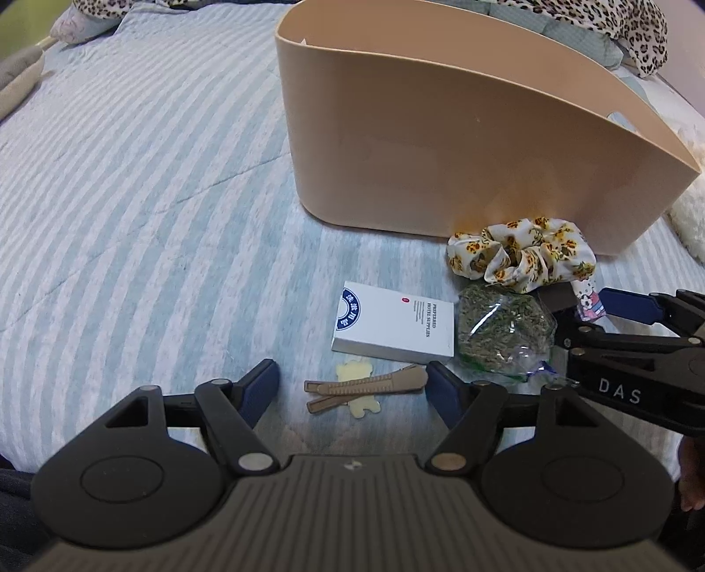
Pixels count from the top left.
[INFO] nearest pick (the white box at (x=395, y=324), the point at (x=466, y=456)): point at (x=466, y=456)
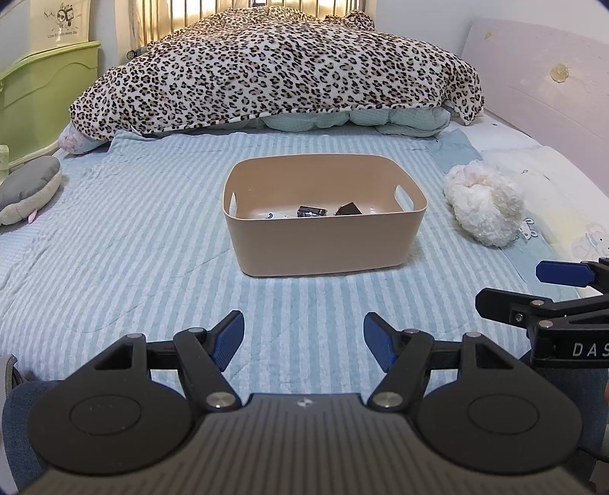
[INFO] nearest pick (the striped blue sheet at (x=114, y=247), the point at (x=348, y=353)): point at (x=348, y=353)
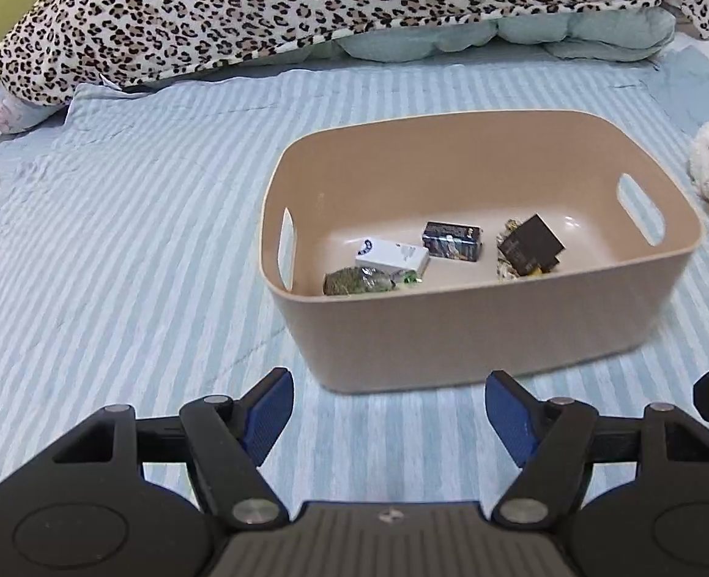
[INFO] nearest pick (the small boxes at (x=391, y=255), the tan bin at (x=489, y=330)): tan bin
